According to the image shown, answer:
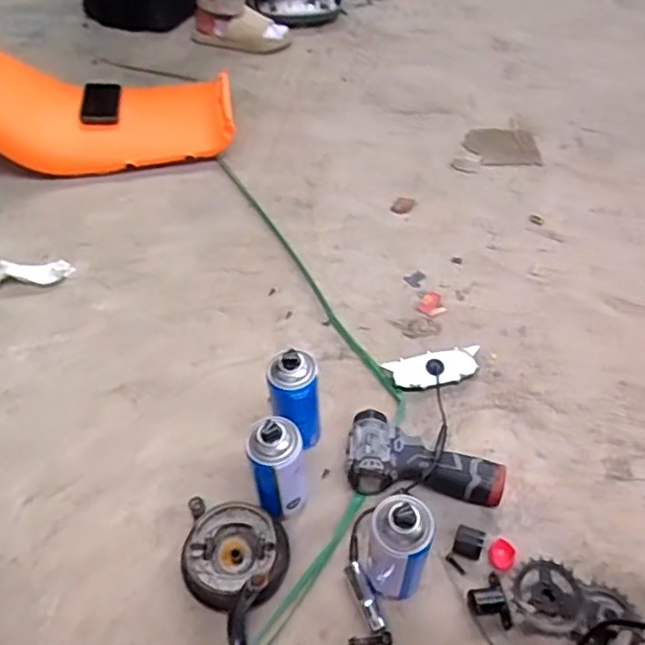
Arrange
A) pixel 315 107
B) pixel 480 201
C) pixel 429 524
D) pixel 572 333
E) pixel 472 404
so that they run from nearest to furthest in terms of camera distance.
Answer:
1. pixel 429 524
2. pixel 472 404
3. pixel 572 333
4. pixel 480 201
5. pixel 315 107

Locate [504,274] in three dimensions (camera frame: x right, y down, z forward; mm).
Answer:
(323, -85, 1077)

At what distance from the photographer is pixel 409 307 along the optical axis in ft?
3.363

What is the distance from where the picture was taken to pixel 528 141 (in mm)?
1360

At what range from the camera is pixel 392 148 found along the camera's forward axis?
1.339m

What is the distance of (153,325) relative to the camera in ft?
3.303

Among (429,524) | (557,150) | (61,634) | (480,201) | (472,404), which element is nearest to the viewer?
(429,524)

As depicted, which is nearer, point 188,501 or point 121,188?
point 188,501

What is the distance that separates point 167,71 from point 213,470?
1167mm

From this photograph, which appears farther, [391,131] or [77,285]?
[391,131]

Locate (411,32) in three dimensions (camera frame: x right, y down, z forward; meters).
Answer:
(0.255, -0.828, 1.741)

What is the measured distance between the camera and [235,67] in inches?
61.50

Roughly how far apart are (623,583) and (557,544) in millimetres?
81

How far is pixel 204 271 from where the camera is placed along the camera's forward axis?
1.087 metres

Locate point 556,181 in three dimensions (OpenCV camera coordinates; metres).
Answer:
(0.484, -0.292, 1.258)

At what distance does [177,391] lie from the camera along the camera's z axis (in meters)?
0.928

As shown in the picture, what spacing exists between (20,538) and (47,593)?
0.302 feet

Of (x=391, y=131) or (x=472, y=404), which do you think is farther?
(x=391, y=131)

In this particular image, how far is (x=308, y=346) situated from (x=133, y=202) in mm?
505

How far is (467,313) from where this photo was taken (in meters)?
1.014

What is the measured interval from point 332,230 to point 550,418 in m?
0.523

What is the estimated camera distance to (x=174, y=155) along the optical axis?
1278 millimetres

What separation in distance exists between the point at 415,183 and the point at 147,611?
90.7 centimetres
